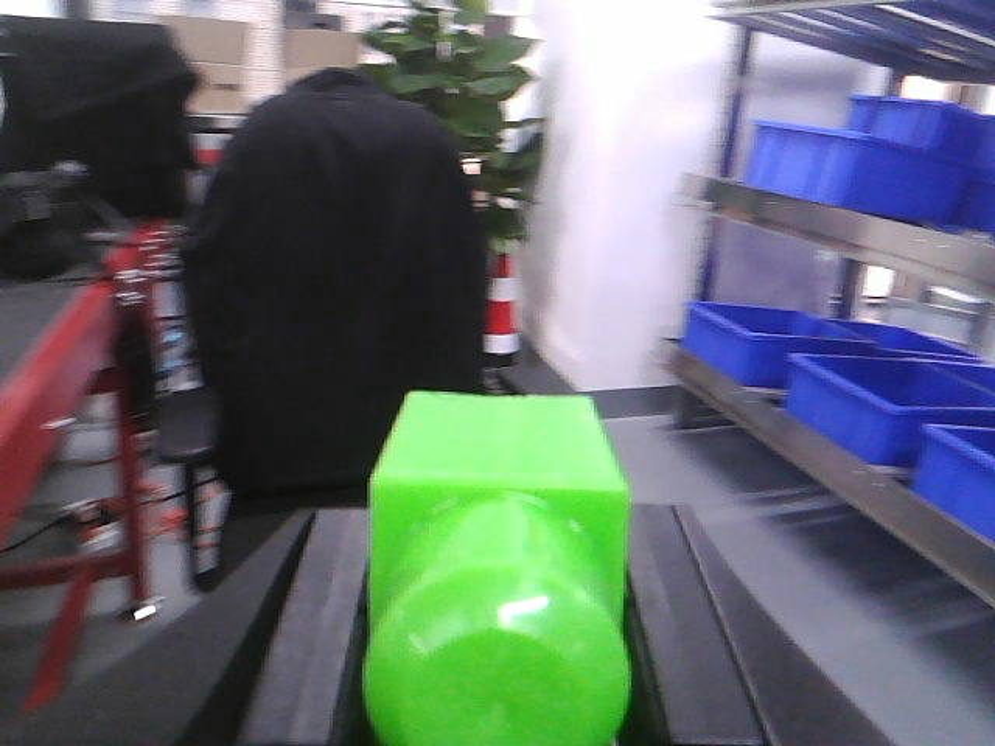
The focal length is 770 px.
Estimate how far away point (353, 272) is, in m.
1.366
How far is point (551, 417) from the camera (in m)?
0.106
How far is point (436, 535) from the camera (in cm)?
8.3
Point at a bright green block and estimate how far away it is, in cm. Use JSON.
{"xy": [498, 451], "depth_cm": 9.4}
